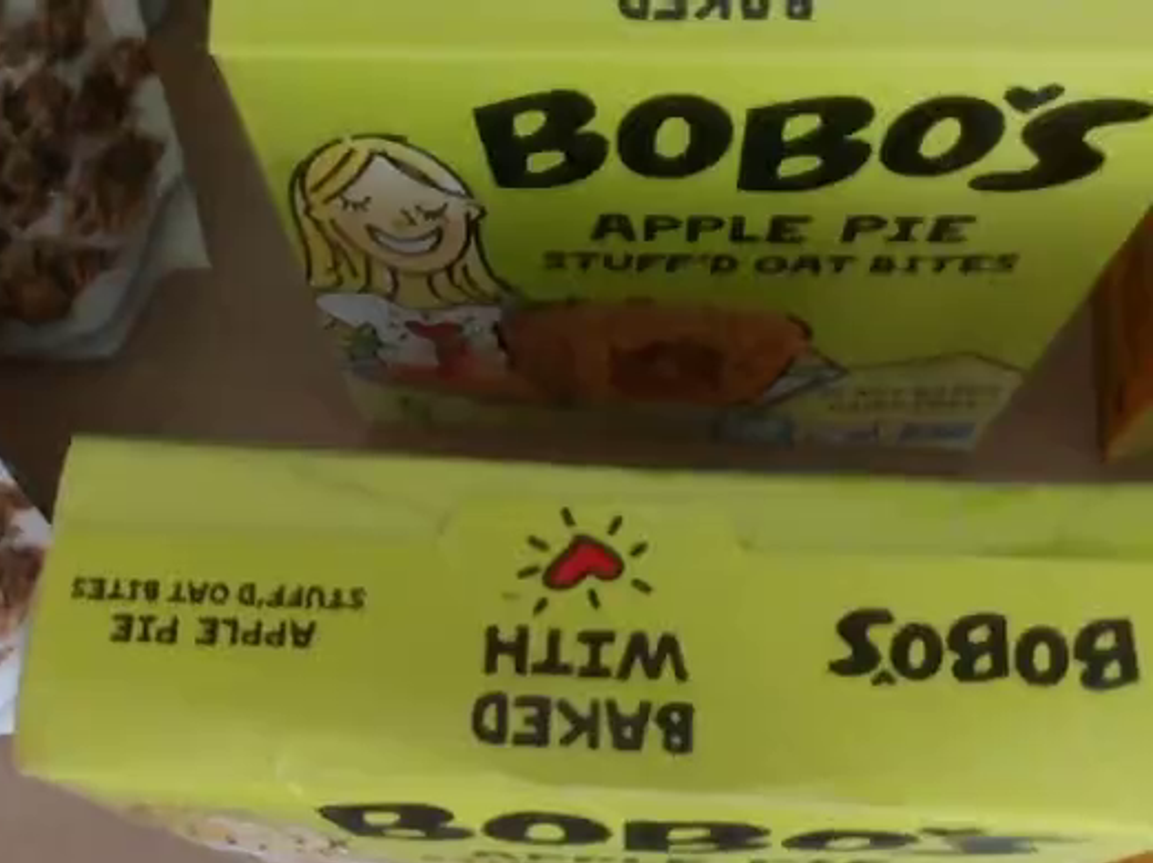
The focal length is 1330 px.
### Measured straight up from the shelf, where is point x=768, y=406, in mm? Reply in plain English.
Point x=768, y=406 is 28 mm above the shelf.

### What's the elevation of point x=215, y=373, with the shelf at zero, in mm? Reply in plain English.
Relative to the shelf, the height of point x=215, y=373 is 0 mm.

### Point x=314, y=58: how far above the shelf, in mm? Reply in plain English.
Point x=314, y=58 is 148 mm above the shelf.

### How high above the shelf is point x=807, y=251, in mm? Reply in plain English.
Relative to the shelf, the height of point x=807, y=251 is 95 mm.

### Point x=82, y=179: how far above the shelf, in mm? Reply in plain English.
Relative to the shelf, the height of point x=82, y=179 is 62 mm.

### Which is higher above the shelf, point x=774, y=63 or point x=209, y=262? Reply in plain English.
Of point x=774, y=63 and point x=209, y=262, point x=774, y=63 is higher.

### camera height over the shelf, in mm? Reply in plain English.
The camera is 327 mm above the shelf.

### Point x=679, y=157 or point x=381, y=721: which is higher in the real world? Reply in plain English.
Of point x=679, y=157 and point x=381, y=721, point x=381, y=721 is higher.

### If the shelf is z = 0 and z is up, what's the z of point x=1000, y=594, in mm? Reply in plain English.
Measured up from the shelf, point x=1000, y=594 is at 153 mm.

